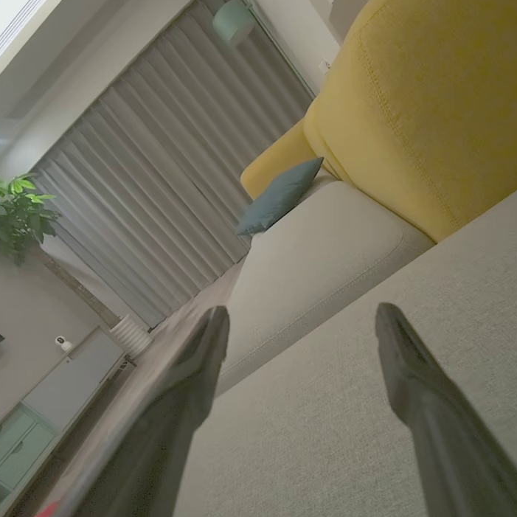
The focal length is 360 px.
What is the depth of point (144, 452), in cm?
6.7
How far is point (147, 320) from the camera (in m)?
4.189
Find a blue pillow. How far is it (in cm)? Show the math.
Position in the image: (278, 200)
Endpoints: (246, 234), (315, 159)
Size in pixels = √((315 − 246)² + (234 − 159)²) = 102 px
Physical size ≈ 50.6 cm
Distance = focal length × physical size ÷ size in pixels = 360 × 50.6 ÷ 102 = 178.6 cm
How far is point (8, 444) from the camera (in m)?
1.982
